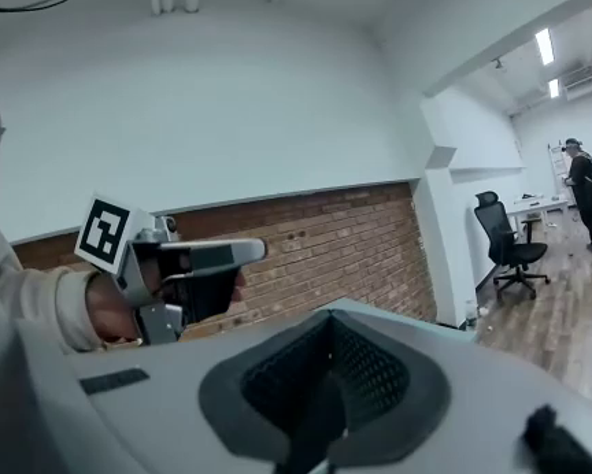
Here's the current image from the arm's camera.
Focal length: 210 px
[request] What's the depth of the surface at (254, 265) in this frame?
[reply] By my estimate, the surface at (254, 265) is 1.12 meters from the camera.
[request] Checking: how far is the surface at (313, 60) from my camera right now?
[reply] The range from the camera to the surface at (313, 60) is 1.18 meters.
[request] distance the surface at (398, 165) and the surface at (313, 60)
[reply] The surface at (398, 165) and the surface at (313, 60) sit about 1.01 meters from each other.
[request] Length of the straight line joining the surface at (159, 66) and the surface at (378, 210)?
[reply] The surface at (159, 66) and the surface at (378, 210) sit about 1.70 meters from each other.
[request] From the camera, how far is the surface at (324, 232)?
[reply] The distance between the camera and the surface at (324, 232) comes out to 1.27 meters.
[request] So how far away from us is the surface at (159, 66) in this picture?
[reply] In this image, the depth of the surface at (159, 66) is roughly 0.85 meters.
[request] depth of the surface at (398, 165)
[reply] The range from the camera to the surface at (398, 165) is 1.37 meters.
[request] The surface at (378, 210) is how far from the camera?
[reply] From the lens, the surface at (378, 210) is about 1.44 meters away.
